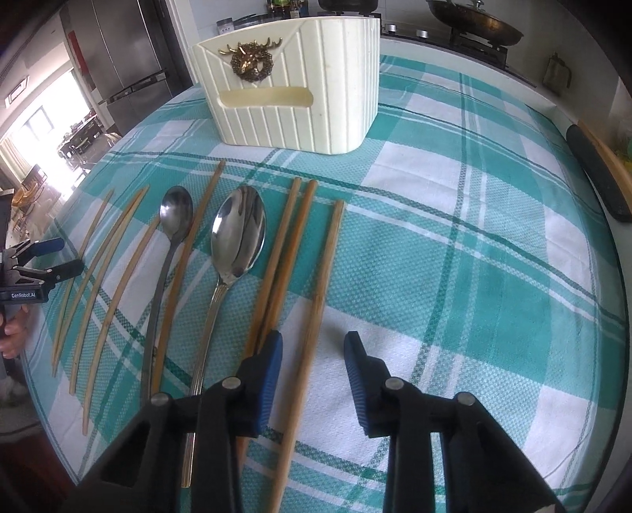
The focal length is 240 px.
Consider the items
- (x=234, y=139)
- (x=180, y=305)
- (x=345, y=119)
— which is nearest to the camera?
(x=180, y=305)

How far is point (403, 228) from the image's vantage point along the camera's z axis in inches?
6.21

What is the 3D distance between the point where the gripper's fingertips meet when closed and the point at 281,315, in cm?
2.4

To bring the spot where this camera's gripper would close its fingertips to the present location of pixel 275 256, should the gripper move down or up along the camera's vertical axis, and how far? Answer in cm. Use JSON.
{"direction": "up", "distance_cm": 4.7}

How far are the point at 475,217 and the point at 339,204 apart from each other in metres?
0.11

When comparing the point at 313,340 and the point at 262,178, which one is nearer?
the point at 313,340

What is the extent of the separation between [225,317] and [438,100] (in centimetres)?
39.6

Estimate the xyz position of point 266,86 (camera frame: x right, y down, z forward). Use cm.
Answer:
(-3.7, -15.2, 15.2)

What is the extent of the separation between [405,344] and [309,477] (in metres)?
0.09

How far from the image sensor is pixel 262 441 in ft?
0.35

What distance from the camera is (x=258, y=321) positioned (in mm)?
137

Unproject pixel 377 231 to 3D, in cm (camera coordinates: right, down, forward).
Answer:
(4.4, -2.9, 16.0)

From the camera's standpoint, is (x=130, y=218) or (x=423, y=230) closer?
(x=423, y=230)

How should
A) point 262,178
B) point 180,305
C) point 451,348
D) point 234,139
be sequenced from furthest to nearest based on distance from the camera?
point 234,139
point 262,178
point 180,305
point 451,348

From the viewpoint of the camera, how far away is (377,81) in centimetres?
18.5

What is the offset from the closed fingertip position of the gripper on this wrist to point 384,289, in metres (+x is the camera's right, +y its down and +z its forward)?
(0.042, -0.027, 0.010)

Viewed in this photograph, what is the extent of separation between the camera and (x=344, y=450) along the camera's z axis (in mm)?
100

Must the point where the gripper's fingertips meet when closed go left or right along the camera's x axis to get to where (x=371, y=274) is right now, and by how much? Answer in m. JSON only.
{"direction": "right", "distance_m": 0.035}

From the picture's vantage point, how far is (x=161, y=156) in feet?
0.82

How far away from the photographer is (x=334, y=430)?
106mm

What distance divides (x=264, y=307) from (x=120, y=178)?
1.019 ft

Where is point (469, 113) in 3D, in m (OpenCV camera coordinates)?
(0.230, -0.233, 0.241)

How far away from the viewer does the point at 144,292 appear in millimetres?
154

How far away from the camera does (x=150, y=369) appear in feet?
0.41

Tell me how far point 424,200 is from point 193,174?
220 millimetres

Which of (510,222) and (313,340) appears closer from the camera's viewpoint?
(313,340)

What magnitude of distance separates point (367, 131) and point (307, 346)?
21.3 cm
